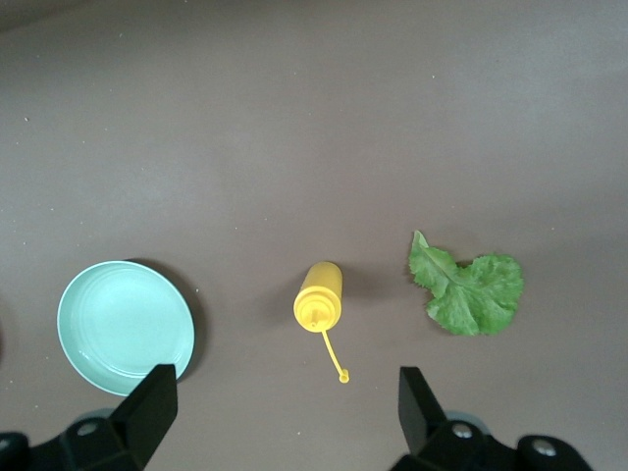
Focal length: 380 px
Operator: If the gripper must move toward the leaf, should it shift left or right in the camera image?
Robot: Right
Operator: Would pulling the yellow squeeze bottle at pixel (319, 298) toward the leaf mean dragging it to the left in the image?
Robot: No
